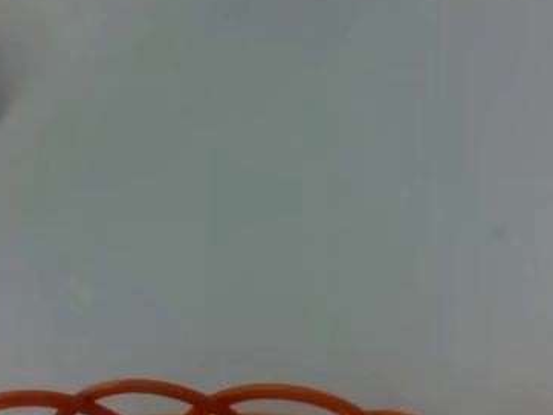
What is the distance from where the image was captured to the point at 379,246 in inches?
9.91

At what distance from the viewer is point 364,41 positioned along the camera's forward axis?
0.911 feet

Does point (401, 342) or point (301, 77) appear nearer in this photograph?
point (401, 342)

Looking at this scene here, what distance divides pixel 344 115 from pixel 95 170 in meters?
0.08

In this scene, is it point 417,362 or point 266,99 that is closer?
point 417,362

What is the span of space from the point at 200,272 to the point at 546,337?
0.09 m

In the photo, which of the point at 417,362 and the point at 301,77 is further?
the point at 301,77

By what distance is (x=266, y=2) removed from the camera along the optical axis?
290mm

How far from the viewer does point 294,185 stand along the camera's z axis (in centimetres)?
26.3

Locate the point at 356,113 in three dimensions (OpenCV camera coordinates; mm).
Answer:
(23, -27, 269)

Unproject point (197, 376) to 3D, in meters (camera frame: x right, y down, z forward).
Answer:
(-0.021, 0.045, 0.246)

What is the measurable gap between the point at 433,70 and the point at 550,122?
0.117 ft

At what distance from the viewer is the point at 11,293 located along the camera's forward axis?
26.6 cm

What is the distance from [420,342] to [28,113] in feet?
0.46

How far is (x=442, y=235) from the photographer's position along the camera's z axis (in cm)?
25.0

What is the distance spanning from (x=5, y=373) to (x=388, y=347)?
0.351 ft

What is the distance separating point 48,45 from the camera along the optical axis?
299 mm

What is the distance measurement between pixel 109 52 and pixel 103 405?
0.372 feet

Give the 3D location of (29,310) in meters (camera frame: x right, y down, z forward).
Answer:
(-0.071, 0.030, 0.263)

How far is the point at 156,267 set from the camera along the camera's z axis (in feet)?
0.86

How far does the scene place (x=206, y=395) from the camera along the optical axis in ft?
0.79
